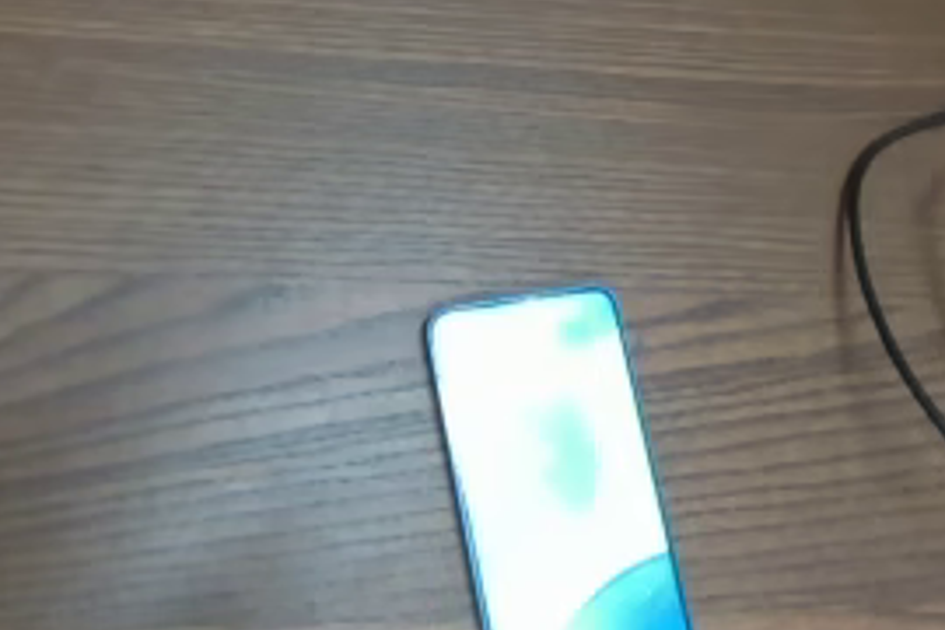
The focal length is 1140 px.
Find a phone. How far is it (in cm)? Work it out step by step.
Location: (579, 593)
Opposite edges: (467, 537), (660, 498)
Apparent size = √((660 − 467)² + (537 − 498)²) = 197 px
Actual size ≈ 7.3 cm
Distance from the camera = focal length × actual size ÷ apparent size = 1140 × 7.3 ÷ 197 = 42.2 cm
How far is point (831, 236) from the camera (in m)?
0.473
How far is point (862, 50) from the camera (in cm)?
50.2
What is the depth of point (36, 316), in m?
0.390
